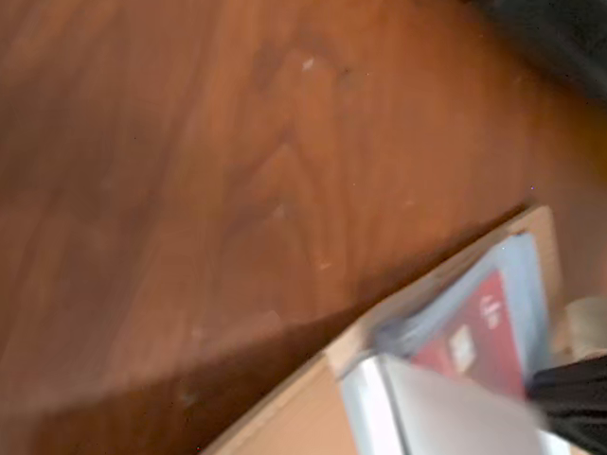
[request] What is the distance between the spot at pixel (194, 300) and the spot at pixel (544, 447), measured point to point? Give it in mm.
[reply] The distance is about 134 mm.
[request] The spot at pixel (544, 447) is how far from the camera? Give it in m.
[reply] It's 0.210 m away.
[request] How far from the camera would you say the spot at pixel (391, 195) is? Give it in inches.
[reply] Looks like 7.0 in.
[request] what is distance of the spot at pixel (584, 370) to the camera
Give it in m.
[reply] Estimated at 0.187 m.
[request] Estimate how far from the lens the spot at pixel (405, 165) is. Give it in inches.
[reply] Maybe 7.1 in.
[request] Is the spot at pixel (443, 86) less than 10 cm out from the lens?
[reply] No
